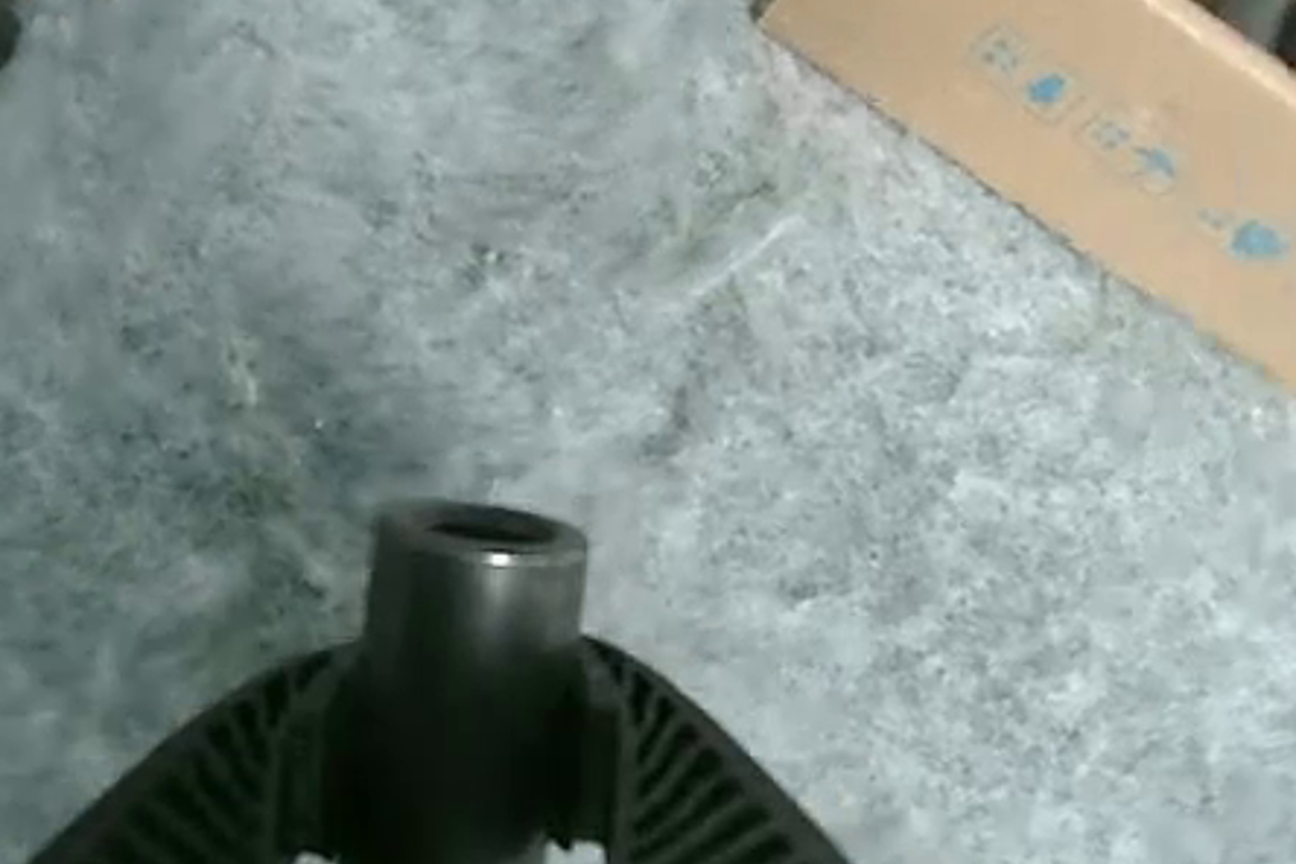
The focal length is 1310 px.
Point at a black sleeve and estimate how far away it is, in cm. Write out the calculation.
Pixel: (471, 588)
Edge pixels: (332, 720), (580, 735)
Size in pixels = sqrt((580 - 332)**2 + (735 - 720)**2) = 248 px
Actual size ~ 2.2 cm
Depth = focal length * actual size / size in pixels = 1310 * 2.2 / 248 = 11.6 cm
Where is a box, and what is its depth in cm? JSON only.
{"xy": [1078, 91], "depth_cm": 21.3}
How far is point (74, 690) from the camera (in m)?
0.17
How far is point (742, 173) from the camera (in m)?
0.23
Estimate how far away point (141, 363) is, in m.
0.19
